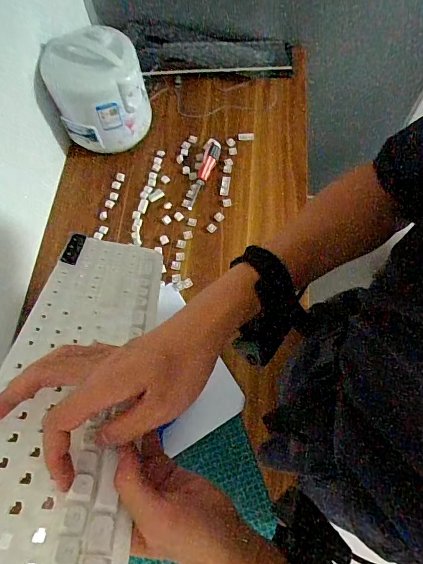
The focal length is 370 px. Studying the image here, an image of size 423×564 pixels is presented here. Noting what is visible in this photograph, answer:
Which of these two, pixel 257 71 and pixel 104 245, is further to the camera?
pixel 257 71

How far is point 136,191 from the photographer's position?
0.90 m

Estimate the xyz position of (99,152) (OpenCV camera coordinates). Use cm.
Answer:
(-28.9, -33.4, 95.4)

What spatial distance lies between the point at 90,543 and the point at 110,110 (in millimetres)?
837

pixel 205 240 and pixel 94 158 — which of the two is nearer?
pixel 205 240

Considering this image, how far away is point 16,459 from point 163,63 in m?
1.23

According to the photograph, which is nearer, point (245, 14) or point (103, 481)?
point (103, 481)

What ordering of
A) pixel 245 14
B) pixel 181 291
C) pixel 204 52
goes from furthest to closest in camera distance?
pixel 204 52 → pixel 245 14 → pixel 181 291

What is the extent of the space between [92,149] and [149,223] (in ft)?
0.87

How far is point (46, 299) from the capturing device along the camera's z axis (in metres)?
0.40

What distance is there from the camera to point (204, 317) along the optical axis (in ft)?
0.92

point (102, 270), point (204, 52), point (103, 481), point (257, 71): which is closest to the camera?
point (103, 481)

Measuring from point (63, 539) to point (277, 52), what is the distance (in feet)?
4.02

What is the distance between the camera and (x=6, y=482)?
0.25 meters

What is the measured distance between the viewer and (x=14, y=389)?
27.3cm

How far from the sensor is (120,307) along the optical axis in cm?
41.9

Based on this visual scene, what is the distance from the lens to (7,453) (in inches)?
10.54

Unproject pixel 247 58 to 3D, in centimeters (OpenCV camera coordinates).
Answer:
(11.1, -68.6, 113.1)

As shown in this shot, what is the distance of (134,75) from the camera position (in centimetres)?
84.6

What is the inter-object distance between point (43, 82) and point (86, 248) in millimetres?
569

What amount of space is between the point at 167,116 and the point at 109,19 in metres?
0.34

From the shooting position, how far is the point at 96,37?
0.82 m

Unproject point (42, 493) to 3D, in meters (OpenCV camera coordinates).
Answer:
(-0.116, 0.145, 0.253)
